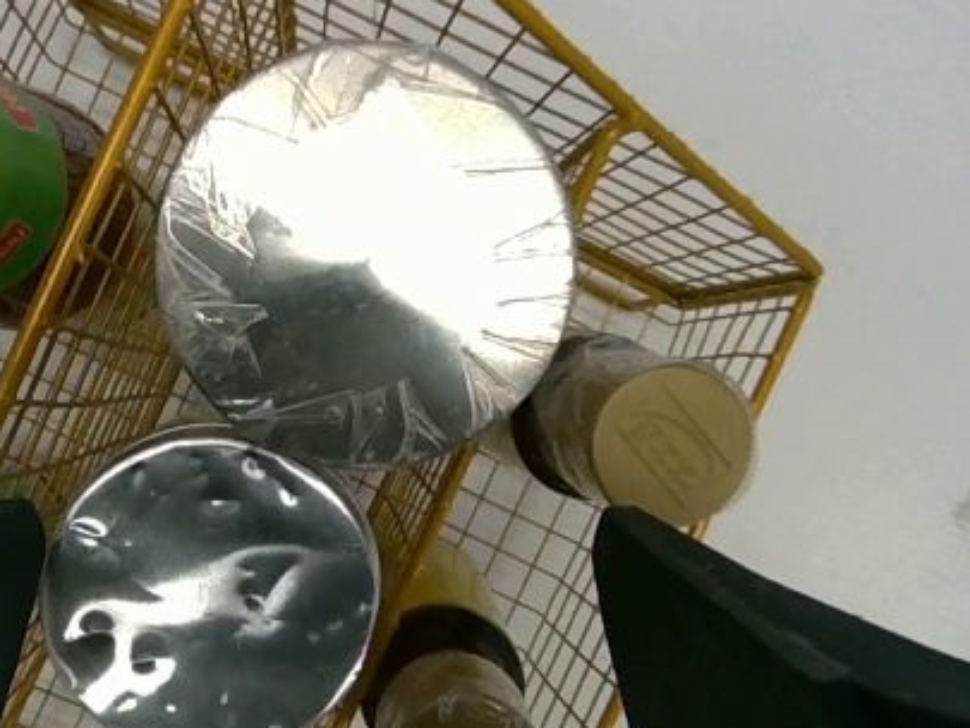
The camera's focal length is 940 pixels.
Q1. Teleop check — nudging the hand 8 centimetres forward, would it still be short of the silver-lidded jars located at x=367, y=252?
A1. nope

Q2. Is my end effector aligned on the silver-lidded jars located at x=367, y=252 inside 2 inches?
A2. yep

